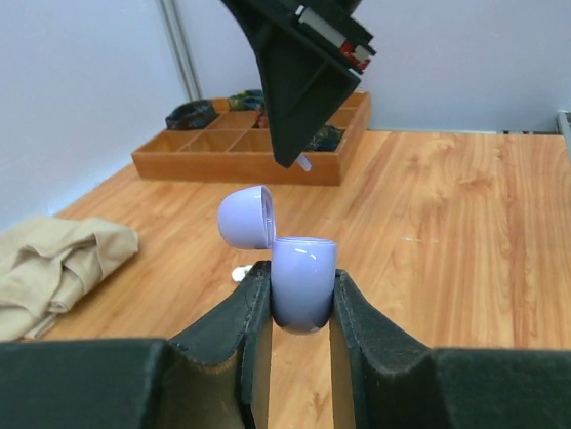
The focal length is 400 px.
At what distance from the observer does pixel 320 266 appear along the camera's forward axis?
0.115 metres

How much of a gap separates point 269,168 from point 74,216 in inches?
12.14

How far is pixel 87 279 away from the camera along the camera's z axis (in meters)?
0.426

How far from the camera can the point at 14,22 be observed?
59.0 cm

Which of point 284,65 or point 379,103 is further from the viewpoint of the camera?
point 379,103

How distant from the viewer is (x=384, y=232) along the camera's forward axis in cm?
46.1

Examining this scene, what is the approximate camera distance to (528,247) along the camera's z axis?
1.307ft

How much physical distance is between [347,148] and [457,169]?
0.158 m

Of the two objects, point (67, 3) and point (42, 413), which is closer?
point (42, 413)

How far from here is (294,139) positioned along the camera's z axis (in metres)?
0.273

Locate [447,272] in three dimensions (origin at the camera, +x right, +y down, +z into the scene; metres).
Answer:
(0.162, 0.058, 0.391)

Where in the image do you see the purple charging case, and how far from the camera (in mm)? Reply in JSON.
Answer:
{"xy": [303, 281], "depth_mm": 115}

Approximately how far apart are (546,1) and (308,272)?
27.16 inches

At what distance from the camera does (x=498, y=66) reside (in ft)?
2.131

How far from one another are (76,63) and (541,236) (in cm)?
72.6

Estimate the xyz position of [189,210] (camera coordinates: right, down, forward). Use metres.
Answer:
(-0.137, -0.005, 0.577)

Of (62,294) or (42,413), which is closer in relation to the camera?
(42,413)

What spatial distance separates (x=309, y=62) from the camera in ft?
0.807
